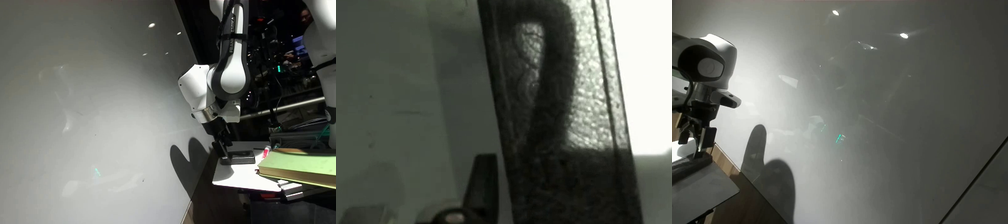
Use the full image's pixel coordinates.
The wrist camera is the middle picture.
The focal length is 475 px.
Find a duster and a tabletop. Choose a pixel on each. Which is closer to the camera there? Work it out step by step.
Duster: at (561, 101), depth ≈ 17.8 cm
Tabletop: at (337, 94), depth ≈ 22.9 cm
Comparison: 17.8 < 22.9
Closer: duster
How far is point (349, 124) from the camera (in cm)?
22.9
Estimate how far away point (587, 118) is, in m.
0.178
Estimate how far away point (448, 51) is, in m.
0.219
